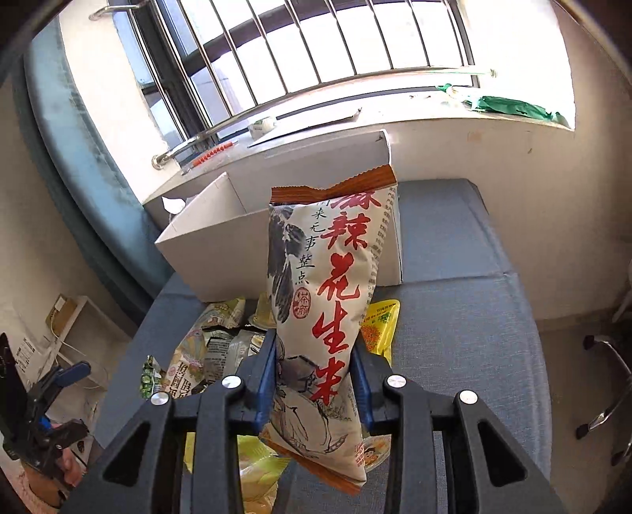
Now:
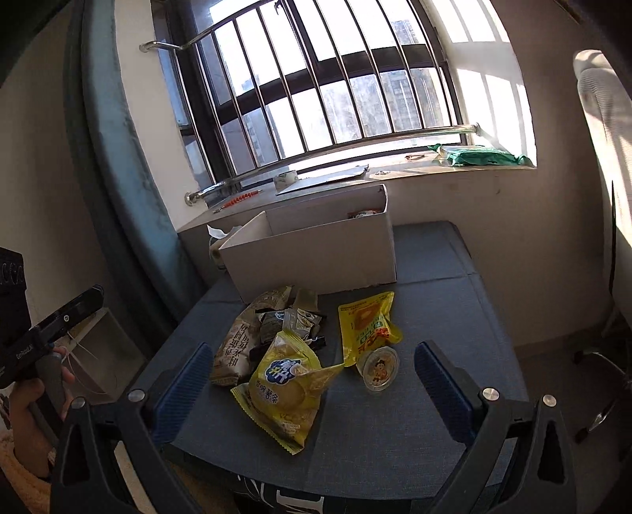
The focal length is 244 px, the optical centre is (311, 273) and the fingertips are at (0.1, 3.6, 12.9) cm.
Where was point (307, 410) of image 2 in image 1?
[263, 495]
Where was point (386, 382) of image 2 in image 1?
[377, 462]
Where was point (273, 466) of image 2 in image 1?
out of view
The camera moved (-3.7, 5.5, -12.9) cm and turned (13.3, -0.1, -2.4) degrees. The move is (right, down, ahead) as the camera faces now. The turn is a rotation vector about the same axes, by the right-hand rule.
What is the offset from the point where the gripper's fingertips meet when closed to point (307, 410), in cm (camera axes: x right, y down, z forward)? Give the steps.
In image 1: (263, 495)
Lens distortion: too large to triangulate
Depth ≈ 21.2 cm
Right of the camera ≈ -0.3 cm
Down from the camera ≈ 13.4 cm
From the fingertips = (right, down, depth) - fingertips = (-0.3, 13.4, 21.2) - (0.1, 3.6, 12.9) = (-0.4, 9.8, 8.3) cm
Would the fingertips close on that exact spot? no
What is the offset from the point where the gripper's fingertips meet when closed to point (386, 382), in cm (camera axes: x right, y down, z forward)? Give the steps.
In image 1: (377, 462)
Lens distortion: too large to triangulate
Depth ≈ 22.8 cm
Right of the camera ≈ 7.9 cm
Down from the camera ≈ 11.3 cm
From the fingertips = (right, down, depth) - fingertips = (7.9, 11.3, 22.8) - (0.1, 3.6, 12.9) = (7.8, 7.7, 9.9) cm
Would the fingertips close on that exact spot? no
